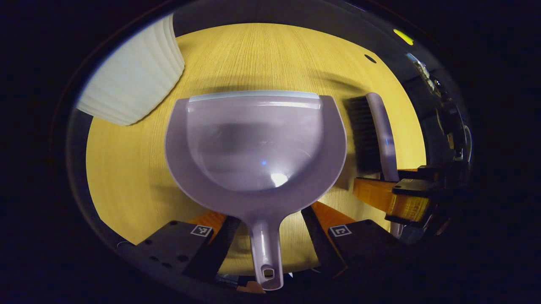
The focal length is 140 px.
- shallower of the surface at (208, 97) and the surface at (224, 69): the surface at (208, 97)
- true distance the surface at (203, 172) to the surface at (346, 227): 143mm
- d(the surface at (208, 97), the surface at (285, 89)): 100mm
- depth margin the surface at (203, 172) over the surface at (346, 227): 61mm
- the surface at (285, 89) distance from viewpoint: 161mm
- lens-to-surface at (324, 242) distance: 68mm
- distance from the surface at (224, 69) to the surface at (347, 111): 197mm
